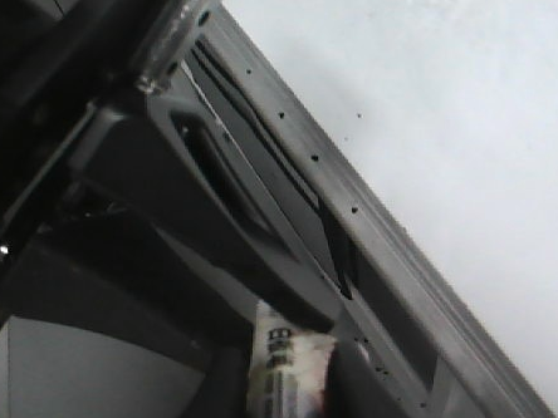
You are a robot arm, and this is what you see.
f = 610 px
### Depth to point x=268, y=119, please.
29 centimetres.

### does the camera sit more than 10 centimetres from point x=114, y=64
Yep.

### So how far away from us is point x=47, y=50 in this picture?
14 centimetres.

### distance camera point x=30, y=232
15 centimetres.

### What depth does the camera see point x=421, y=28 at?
24 centimetres.

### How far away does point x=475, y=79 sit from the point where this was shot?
22 centimetres.

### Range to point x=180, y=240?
15 centimetres.

